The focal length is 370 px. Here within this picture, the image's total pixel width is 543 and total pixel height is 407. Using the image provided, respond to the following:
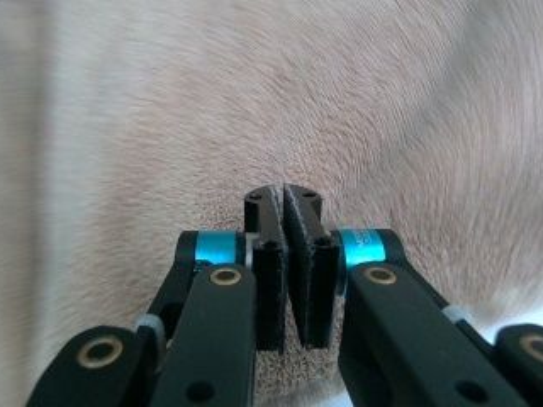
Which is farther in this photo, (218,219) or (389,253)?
(218,219)

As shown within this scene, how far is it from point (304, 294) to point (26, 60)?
198 mm

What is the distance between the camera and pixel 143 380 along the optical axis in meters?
0.056

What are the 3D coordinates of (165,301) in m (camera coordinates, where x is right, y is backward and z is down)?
(-0.021, -0.071, 0.019)

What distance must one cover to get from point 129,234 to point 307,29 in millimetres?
125

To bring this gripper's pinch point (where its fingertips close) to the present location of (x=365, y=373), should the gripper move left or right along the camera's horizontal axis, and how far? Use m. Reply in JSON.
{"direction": "right", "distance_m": 0.018}

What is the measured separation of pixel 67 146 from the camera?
169mm

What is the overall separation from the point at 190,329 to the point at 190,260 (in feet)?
0.091

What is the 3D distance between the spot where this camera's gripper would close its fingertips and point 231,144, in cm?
6.4

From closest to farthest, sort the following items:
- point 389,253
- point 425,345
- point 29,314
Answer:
point 425,345, point 389,253, point 29,314

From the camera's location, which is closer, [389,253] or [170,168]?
[389,253]

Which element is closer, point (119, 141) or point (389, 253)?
point (389, 253)

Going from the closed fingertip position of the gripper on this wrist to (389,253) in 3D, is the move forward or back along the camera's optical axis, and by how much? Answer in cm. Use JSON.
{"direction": "back", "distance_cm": 2.9}

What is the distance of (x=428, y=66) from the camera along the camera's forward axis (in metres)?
0.170

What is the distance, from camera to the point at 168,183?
0.158 meters

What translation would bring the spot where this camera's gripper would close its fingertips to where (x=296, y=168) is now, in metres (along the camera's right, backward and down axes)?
(0.011, -0.050, -0.022)

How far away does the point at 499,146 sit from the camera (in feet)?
0.524

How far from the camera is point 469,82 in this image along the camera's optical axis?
0.547 feet

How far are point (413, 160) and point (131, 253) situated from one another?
12.5cm

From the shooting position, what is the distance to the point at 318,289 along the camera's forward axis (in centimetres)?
8.3

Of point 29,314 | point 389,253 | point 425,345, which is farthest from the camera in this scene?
point 29,314

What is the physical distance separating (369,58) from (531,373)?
0.146 metres

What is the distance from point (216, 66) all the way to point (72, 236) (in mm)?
103

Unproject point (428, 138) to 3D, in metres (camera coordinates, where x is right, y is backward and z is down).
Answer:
(0.066, -0.163, -0.028)

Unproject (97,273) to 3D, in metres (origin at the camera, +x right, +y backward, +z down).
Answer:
(-0.073, -0.150, 0.030)

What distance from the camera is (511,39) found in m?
0.167

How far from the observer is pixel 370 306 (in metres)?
0.064
